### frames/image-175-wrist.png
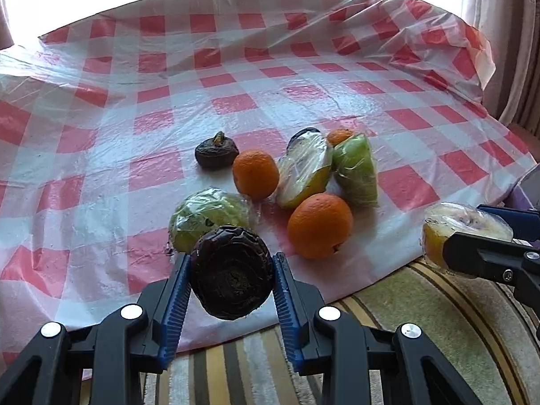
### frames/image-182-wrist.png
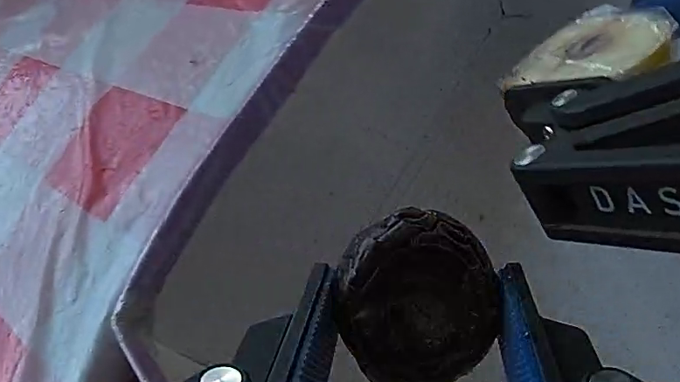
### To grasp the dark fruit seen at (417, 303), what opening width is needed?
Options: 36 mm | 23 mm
36 mm

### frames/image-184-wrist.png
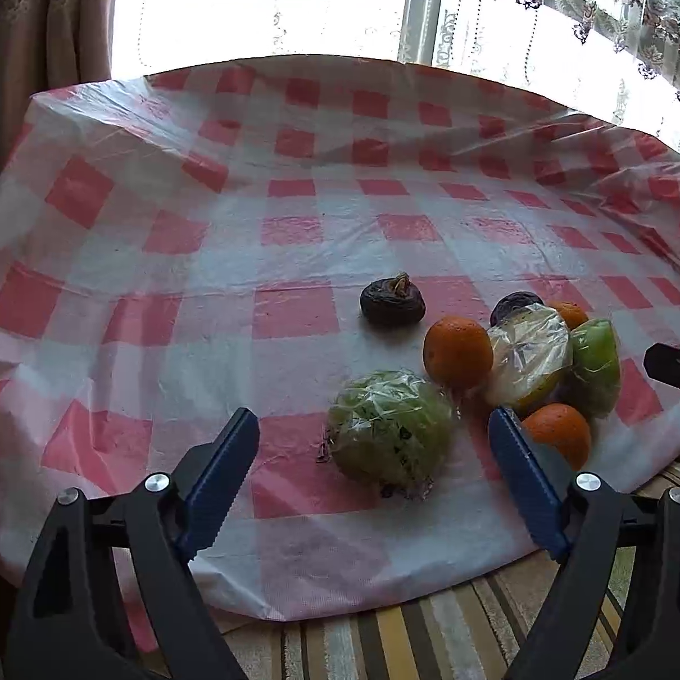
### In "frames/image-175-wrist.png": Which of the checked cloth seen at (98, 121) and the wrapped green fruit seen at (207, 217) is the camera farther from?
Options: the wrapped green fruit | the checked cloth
the checked cloth

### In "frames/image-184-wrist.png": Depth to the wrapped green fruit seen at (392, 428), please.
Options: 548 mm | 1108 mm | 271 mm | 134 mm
134 mm

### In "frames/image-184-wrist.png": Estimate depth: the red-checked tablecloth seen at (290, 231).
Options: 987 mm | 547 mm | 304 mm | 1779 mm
304 mm

